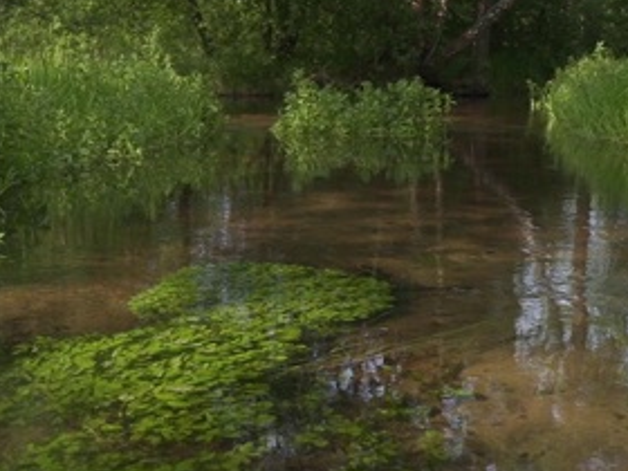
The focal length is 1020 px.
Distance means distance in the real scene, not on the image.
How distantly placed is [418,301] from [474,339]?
58 cm

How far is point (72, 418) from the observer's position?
2.77 meters

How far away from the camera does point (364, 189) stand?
805cm

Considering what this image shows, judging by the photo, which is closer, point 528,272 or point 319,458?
point 319,458

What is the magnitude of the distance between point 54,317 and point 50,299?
0.30m

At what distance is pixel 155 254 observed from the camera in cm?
523

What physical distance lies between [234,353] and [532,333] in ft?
3.56

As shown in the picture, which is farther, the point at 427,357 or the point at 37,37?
the point at 37,37

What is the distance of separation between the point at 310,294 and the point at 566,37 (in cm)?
2605

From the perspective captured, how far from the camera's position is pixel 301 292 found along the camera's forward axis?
434 cm

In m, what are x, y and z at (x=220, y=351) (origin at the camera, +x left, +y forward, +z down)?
(0.32, 3.47, 0.39)

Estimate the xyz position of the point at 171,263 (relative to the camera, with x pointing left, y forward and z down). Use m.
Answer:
(0.70, 4.98, 0.14)

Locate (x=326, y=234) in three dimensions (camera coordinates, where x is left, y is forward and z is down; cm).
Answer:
(-6, 589, -1)

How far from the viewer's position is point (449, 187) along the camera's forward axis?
27.4 ft

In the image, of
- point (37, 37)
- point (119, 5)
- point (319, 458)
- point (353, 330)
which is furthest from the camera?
point (119, 5)

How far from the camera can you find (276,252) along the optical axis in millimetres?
5338

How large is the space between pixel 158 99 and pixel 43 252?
282 inches

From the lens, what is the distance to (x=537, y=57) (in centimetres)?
2849

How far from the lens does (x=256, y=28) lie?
24.3 m

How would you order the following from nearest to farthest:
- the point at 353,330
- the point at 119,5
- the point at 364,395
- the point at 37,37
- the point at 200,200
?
the point at 364,395
the point at 353,330
the point at 200,200
the point at 37,37
the point at 119,5

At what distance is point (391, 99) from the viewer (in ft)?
50.5

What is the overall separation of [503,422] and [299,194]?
16.3ft

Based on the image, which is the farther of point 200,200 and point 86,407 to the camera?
point 200,200
